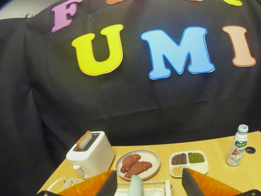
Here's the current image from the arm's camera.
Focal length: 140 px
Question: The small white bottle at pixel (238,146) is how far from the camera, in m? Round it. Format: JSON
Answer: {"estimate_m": 0.33}

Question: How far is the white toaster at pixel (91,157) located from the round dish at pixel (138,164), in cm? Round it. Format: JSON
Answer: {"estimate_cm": 20}

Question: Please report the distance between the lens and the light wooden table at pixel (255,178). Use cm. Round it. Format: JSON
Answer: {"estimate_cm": 24}

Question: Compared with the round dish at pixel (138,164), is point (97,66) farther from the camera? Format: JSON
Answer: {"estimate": true}

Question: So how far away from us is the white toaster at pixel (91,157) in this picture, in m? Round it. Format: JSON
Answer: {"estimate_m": 0.44}

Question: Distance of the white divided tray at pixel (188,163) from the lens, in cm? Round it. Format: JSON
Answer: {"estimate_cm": 44}

